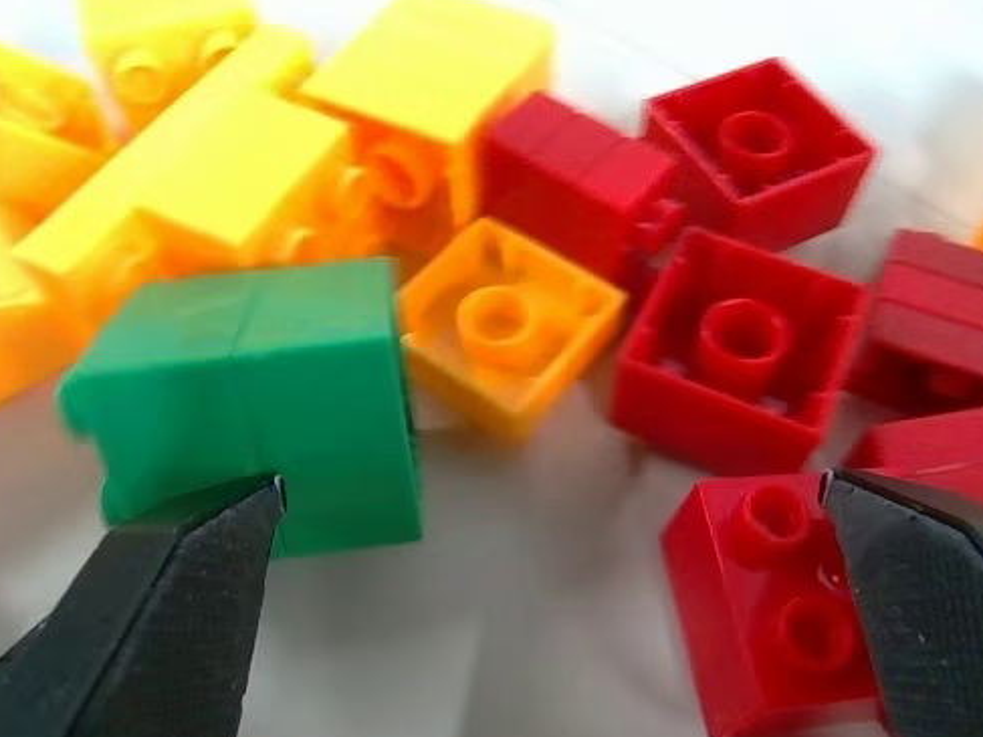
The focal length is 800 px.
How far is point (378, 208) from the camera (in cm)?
14.5
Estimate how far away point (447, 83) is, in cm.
13.6
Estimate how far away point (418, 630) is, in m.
0.122
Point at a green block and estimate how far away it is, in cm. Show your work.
Position in the image: (231, 374)
Edges: (81, 435), (406, 397)
Size in pixels = sqrt((406 - 81)^2 + (435 - 397)^2) = 327 px
Actual size ≈ 4.1 cm
Depth = focal length * actual size / size in pixels = 800 * 4.1 / 327 = 10.0 cm
